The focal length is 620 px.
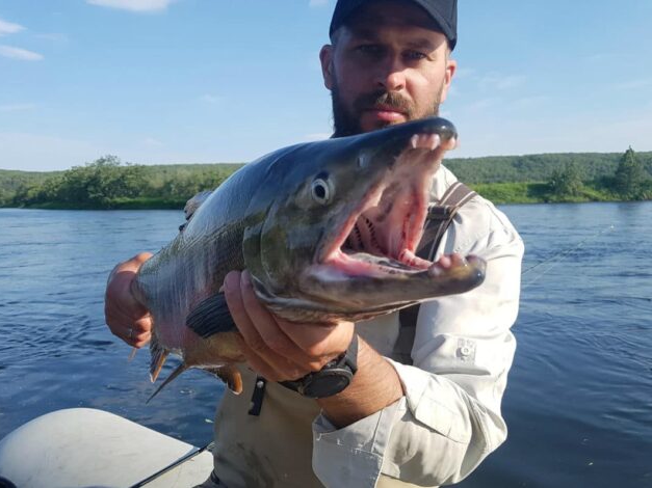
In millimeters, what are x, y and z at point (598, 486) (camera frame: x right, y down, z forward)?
(2907, 2592, 6495)

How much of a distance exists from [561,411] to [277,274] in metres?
7.53

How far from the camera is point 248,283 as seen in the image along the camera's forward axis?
1995 millimetres

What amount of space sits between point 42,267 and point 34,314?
8.26m

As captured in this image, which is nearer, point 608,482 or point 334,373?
point 334,373

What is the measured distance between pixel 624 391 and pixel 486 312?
298 inches

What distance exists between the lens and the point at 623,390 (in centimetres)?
896

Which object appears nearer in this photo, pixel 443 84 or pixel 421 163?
pixel 421 163

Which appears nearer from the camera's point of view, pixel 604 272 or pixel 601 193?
pixel 604 272

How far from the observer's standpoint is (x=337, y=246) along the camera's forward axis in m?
1.74

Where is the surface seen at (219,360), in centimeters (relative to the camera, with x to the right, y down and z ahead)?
(-44, 48, 257)

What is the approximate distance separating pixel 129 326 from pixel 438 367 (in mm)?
2166

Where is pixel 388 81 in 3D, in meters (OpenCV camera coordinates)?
(0.34, -0.87, 3.31)

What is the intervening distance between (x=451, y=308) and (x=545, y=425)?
6.18m

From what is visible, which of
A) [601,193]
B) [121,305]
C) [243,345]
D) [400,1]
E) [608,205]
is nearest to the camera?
[243,345]

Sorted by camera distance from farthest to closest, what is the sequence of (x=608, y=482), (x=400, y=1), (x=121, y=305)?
1. (x=608, y=482)
2. (x=121, y=305)
3. (x=400, y=1)

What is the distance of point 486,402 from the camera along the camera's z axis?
247 cm

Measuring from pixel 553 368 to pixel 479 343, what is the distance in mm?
8165

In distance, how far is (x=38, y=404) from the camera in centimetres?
900

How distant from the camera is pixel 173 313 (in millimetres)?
3097

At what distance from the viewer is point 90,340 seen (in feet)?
40.9

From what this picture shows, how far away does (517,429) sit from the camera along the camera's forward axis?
770 cm

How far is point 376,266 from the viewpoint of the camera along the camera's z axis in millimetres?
1613
